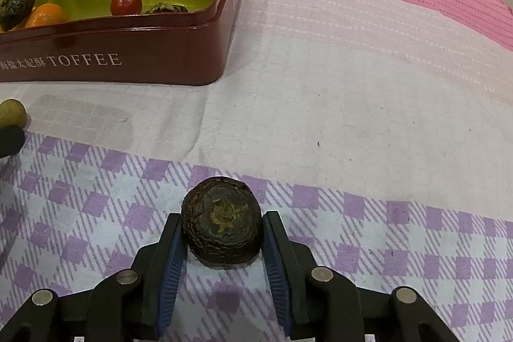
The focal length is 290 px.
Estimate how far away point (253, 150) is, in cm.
14.9
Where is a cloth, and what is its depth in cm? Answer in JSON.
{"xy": [385, 106], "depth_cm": 16.2}
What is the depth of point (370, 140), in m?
0.15
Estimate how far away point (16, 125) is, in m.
0.15
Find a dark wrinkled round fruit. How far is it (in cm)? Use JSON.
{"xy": [222, 228], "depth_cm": 10.7}
